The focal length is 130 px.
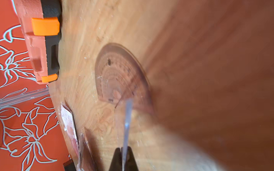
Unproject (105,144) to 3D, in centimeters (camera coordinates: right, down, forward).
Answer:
(-5.1, 8.5, 20.1)

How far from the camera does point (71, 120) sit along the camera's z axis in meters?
0.349

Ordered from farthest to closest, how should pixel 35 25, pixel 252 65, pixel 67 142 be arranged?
pixel 67 142
pixel 35 25
pixel 252 65

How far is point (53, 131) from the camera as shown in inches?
29.98

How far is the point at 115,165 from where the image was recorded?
0.076 m

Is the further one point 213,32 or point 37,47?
point 37,47

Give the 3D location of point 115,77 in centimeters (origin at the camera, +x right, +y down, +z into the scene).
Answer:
(-2.3, -0.8, 12.9)

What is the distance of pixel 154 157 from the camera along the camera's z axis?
113mm

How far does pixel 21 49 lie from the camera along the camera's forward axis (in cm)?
44.8

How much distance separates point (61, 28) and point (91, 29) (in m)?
0.129

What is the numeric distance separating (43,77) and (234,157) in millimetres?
393

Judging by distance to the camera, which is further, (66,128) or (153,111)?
(66,128)

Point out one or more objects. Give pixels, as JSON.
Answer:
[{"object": "clear triangle ruler", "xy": [128, 112]}]

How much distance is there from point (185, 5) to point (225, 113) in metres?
0.051

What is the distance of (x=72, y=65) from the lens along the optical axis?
9.14 inches

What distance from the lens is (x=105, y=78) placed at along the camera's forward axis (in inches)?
5.66

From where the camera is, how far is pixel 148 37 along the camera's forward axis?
86 mm
